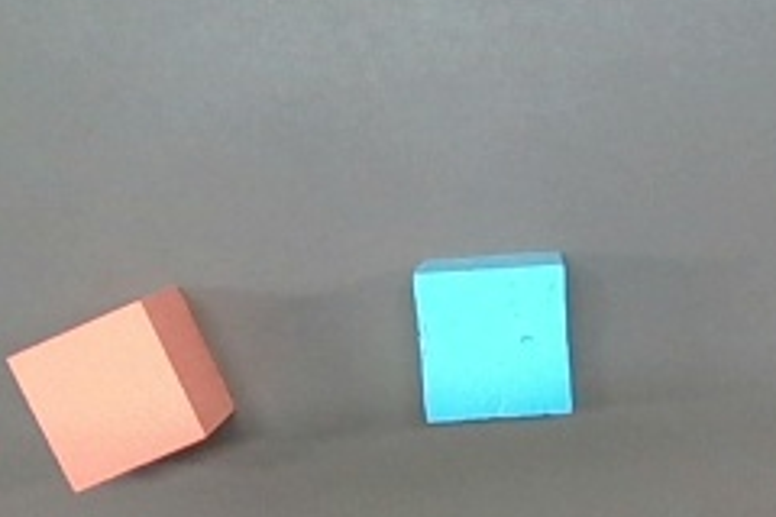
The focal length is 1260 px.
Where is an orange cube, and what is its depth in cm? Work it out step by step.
Location: (127, 389)
Opposite edges: (43, 426), (209, 353)
Size in pixels = sqrt((209 - 43)^2 + (426 - 353)^2) = 181 px
Actual size: about 7.4 cm
Depth = focal length * actual size / size in pixels = 1260 * 7.4 / 181 = 51.5 cm
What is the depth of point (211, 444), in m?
0.562
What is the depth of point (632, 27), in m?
0.520
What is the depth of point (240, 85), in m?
0.526
